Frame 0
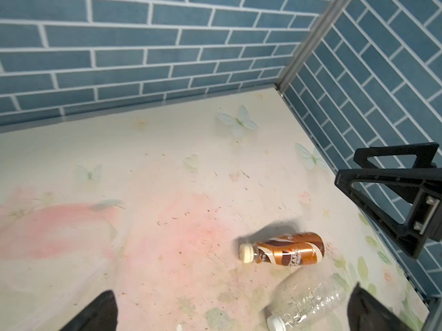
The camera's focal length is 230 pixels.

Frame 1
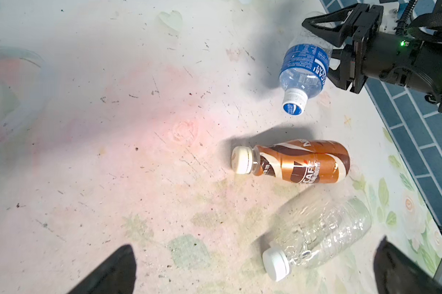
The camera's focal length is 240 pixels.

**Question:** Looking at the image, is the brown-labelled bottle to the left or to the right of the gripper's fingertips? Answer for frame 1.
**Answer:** Right

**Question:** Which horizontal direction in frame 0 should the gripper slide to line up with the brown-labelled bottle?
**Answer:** Right

